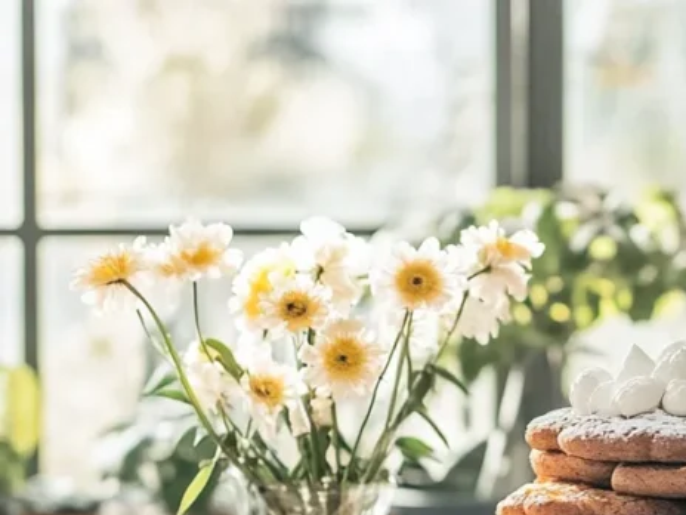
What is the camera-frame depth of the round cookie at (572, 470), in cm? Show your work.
Edges: (529, 459), (614, 468)
Physical size across the line of sight ≈ 5.1 cm
Size in pixels = sqrt((614 - 529)^2 + (468 - 459)^2) = 85 px
Focal length ≈ 3520 px
Depth = focal length * physical size / size in pixels = 3520 * 5.1 / 85 = 211.2 cm
